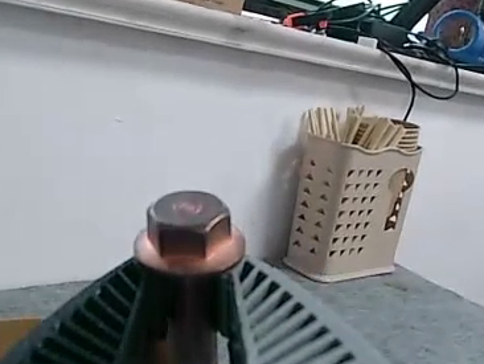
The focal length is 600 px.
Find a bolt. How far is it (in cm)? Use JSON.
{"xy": [188, 230], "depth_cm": 11.3}
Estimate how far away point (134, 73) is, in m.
0.543
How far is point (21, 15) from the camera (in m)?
0.473
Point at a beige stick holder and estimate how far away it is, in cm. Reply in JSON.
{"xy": [353, 193], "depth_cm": 64.6}
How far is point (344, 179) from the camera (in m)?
0.630
